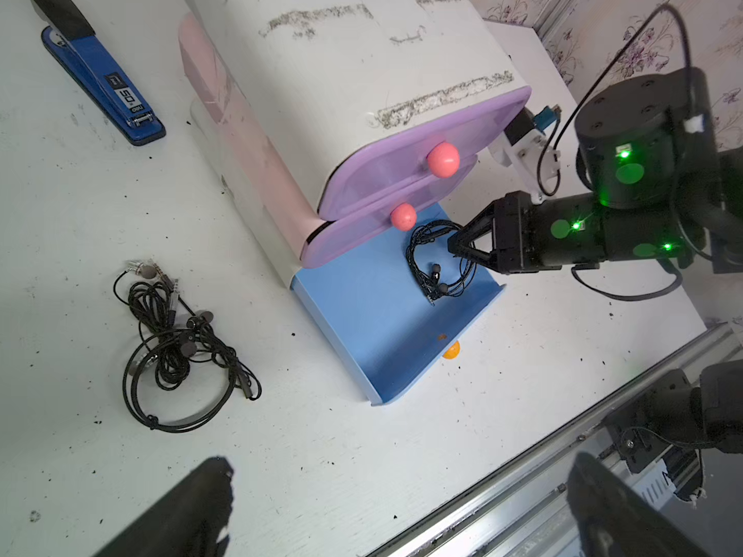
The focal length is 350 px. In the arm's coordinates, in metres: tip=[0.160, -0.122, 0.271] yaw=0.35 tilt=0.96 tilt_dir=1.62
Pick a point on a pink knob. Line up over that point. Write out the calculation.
Pink knob: pixel (442, 159)
Spot straight below the gripper: (288, 452)
Offset right in the picture ≈ 0.056 m
Offset up in the picture ≈ 0.171 m
Picture right, in the arm's axes = (cos(yaw), sin(yaw)) = (cos(0.35), sin(0.35)) = (0.939, 0.343)
Picture up, in the arm's axes = (-sin(yaw), cos(yaw)) = (-0.343, 0.939)
Move = offset right * picture right + offset up * picture up = 0.056 * (0.939, 0.343) + 0.171 * (-0.343, 0.939) = (-0.006, 0.180) m
Goal = tip + move = (0.160, -0.122) + (-0.006, 0.180) = (0.154, 0.058) m
Length of the move = sqrt((-0.006)^2 + 0.180^2) = 0.180 m
Lined up to begin with (within 0.02 m)? 0.180 >= 0.02, so no
